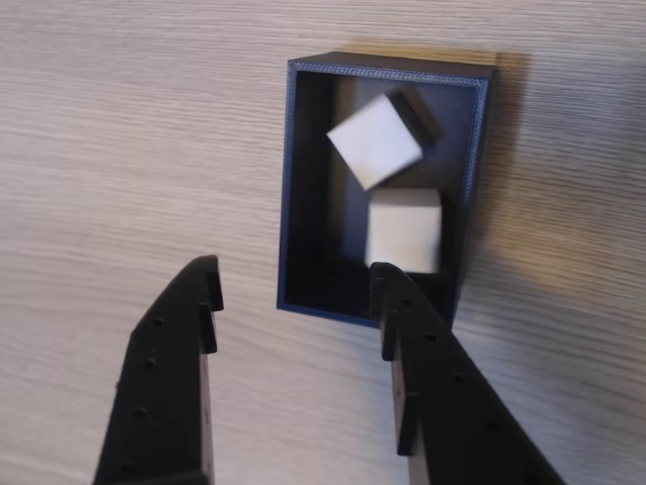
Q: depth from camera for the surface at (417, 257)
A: 14.2 cm.
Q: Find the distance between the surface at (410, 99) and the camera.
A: 14.4 cm.
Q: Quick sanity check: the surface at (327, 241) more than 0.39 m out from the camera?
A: No.
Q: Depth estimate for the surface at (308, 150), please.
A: 14.2 cm.
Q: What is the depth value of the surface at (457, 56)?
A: 14.0 cm.
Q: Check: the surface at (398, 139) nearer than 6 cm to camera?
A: No.
